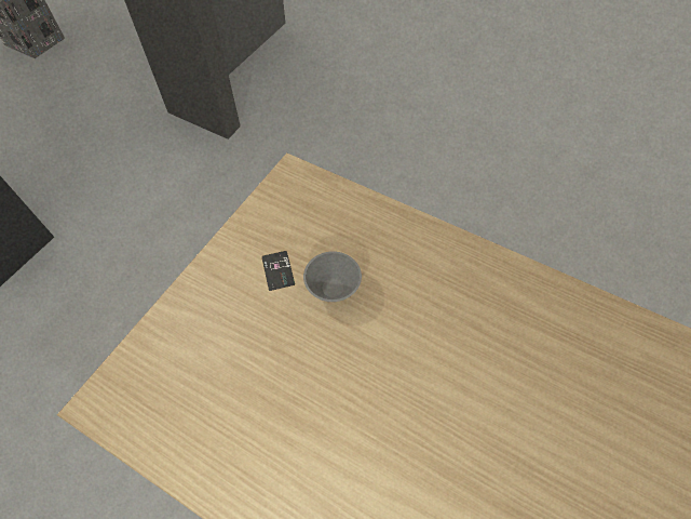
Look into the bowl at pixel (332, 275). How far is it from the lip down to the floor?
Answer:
0.048 m.
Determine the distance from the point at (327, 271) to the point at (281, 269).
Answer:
0.099 m.
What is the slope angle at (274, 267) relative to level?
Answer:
0 deg.
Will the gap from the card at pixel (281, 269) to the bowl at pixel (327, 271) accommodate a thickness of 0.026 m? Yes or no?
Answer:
Yes.
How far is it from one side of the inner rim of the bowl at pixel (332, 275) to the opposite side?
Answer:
0.102 m.
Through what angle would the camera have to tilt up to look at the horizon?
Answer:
58 deg.
